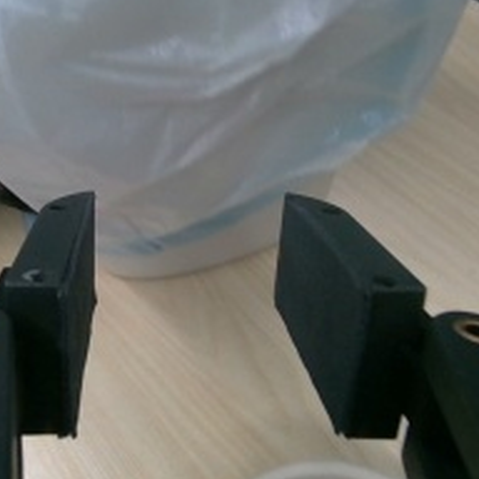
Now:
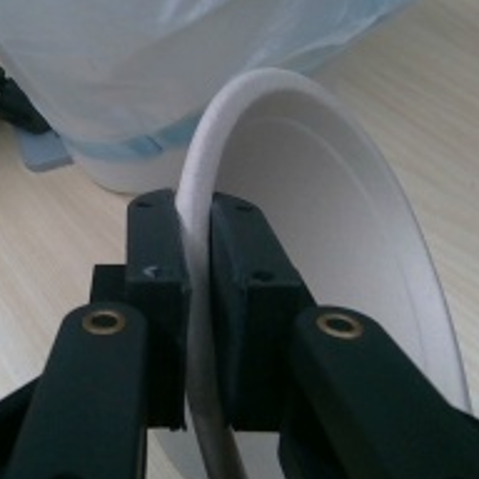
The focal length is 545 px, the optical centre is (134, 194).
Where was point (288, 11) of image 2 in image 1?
[278, 143]
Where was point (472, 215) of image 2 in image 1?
[472, 304]
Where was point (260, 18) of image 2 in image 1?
[251, 152]
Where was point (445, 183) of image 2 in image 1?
[444, 268]
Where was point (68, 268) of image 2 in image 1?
hidden
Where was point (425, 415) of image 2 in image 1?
on the gripper
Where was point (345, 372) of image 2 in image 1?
on the gripper
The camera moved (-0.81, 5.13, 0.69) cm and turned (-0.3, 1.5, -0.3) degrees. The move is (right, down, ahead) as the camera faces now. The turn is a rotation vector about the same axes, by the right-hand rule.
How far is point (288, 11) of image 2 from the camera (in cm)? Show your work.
Match in image 1: (278, 143)
Lens distortion: small
Corrected for the turn = (278, 143) rotated by (0.3, -1.5, 0.3) degrees = (263, 141)
Parallax in y = 141 - 11 = 130 px
Pixels from centre = 141 - 194 = -53 px
Depth = (focal length * move down - pixels from centre * move ahead) / parallax = (545 * 5.13 - (-53) * 0.69) / 130 = (2795.85 - (-36.57)) / 130 = 2832.42 / 130 = 21.8 cm
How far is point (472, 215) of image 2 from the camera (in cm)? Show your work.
Match in image 1: (472, 304)
Lens distortion: small
Corrected for the turn = (472, 304) rotated by (0.3, -1.5, 0.3) degrees = (452, 301)
Parallax in y = 301 - 215 = 86 px
Pixels from centre = 301 - 194 = 107 px
Depth = (focal length * move down - pixels from centre * move ahead) / parallax = (545 * 5.13 - 107 * 0.69) / 86 = (2795.85 - 73.83) / 86 = 2722.02 / 86 = 31.7 cm
